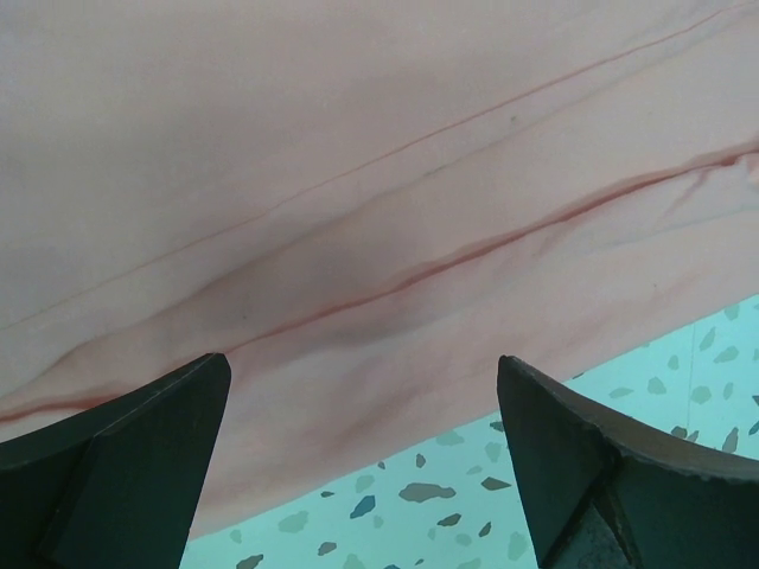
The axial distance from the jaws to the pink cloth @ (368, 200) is 0.069m.
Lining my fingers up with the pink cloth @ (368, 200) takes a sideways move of 0.001m right.
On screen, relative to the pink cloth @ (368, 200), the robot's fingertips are lower.
